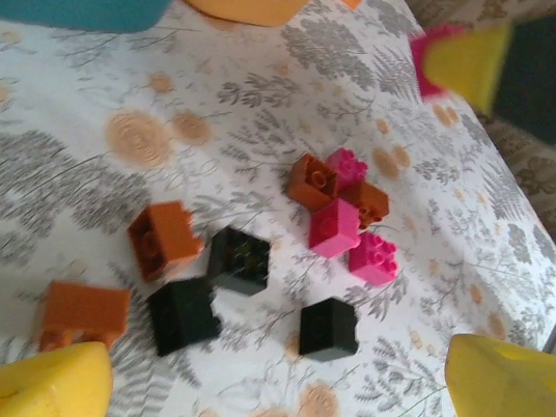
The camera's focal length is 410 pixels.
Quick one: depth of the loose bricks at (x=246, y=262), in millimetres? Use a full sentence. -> From where the picture was taken, the loose bricks at (x=246, y=262) is about 231 millimetres away.
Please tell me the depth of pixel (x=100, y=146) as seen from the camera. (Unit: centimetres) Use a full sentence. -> The distance from the camera to pixel (x=100, y=146) is 23.0 centimetres.
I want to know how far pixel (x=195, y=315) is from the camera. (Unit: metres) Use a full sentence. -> Pixel (x=195, y=315) sits 0.187 metres from the camera.
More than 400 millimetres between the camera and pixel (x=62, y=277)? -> no
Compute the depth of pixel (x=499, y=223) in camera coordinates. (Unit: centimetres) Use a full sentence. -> Measured from the camera, pixel (x=499, y=223) is 53.1 centimetres away.
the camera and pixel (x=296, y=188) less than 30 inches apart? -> yes
